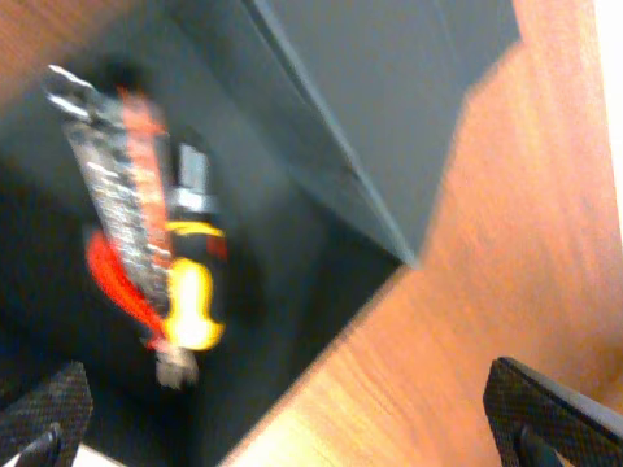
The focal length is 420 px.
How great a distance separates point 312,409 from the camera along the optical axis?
36.8 cm

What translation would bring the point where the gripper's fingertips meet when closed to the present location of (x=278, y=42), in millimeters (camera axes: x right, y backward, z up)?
(-8, -79, 113)

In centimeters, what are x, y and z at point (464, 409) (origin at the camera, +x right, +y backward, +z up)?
(18.1, -50.7, -20.9)

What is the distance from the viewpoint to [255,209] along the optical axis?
28.1 centimetres

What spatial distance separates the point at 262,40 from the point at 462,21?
23.2 cm

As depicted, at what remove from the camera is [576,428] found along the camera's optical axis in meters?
0.068

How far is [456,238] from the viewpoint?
1.340ft

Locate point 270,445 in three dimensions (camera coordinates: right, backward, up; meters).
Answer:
(-0.035, -0.352, -0.179)

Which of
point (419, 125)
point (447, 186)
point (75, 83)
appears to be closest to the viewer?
point (75, 83)

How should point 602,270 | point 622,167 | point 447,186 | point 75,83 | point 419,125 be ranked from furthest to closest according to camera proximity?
point 602,270 → point 622,167 → point 447,186 → point 419,125 → point 75,83

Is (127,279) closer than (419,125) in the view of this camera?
Yes

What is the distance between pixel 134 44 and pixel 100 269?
0.124 meters

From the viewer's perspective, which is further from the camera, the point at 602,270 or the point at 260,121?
the point at 602,270

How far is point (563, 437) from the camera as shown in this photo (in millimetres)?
72

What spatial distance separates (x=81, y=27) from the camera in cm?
20.3

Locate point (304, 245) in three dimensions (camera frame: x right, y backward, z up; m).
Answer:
(-0.006, -0.310, -0.009)

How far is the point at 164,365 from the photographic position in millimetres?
253

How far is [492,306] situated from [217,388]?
1.096ft

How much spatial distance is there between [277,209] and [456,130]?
0.174 meters

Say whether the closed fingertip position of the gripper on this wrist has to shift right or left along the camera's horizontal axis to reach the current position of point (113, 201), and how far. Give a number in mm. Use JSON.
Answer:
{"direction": "left", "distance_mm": 101}

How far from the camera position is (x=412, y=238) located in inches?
10.08

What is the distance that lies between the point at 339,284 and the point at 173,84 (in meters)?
0.160

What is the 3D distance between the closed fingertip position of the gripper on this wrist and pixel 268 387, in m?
0.170

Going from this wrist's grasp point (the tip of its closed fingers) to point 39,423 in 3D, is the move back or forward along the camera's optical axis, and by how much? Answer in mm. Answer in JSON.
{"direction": "back", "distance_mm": 20}

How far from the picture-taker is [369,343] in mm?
383

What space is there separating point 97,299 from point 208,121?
0.404 feet
